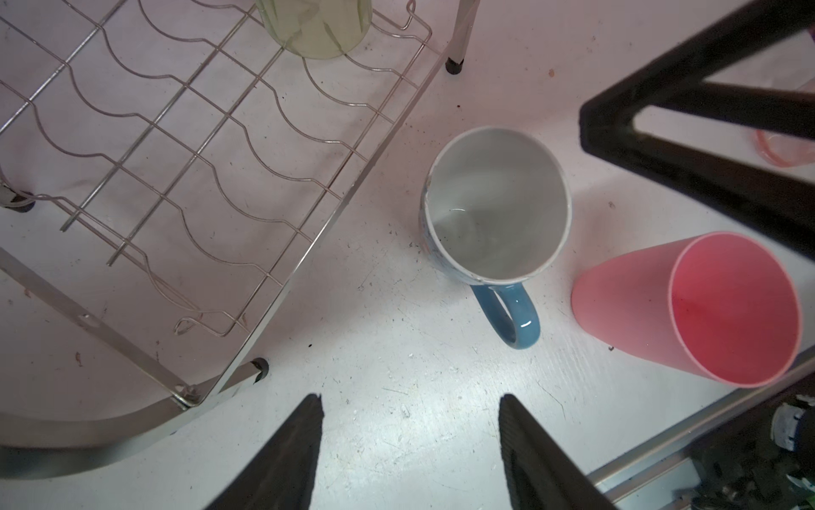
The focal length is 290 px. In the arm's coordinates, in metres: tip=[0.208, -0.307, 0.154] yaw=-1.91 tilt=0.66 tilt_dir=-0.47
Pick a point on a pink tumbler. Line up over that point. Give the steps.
Pink tumbler: pixel (692, 303)
Going straight down, the gripper lands at: (389, 351)
Error right in the picture ≈ 0.223 m
Error up in the picture ≈ 0.035 m
Picture right, in the arm's axes = (cos(yaw), sin(yaw)) = (cos(-1.91), sin(-1.91)) = (-0.333, -0.943)
Picture up, in the arm's axes = (-sin(yaw), cos(yaw)) = (0.943, -0.333)
Move = error right × picture right + error up × picture up = 0.223 × (-0.333, -0.943) + 0.035 × (0.943, -0.333) = (-0.041, -0.222) m
Goal = tip + move = (0.208, -0.307) + (-0.041, -0.222) = (0.167, -0.529) m
Distance to move = √((-0.041)² + (-0.222)²) = 0.226 m
Lined up before the move (within 0.02 m)? 0.226 ≥ 0.02, so no
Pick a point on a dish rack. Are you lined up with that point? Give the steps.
Dish rack: pixel (213, 101)
Going straight down, the gripper lands at: (389, 351)
Error right in the picture ≈ -0.157 m
Error up in the picture ≈ 0.201 m
Picture right, in the arm's axes = (cos(yaw), sin(yaw)) = (cos(-1.91), sin(-1.91)) = (-0.333, -0.943)
Picture up, in the arm's axes = (-sin(yaw), cos(yaw)) = (0.943, -0.333)
Move = error right × picture right + error up × picture up = -0.157 × (-0.333, -0.943) + 0.201 × (0.943, -0.333) = (0.242, 0.081) m
Goal = tip + move = (0.208, -0.307) + (0.242, 0.081) = (0.450, -0.226) m
Distance to move = √(0.242² + 0.081²) = 0.255 m
Lined up (within 0.02 m)? 0.255 ≥ 0.02, so no
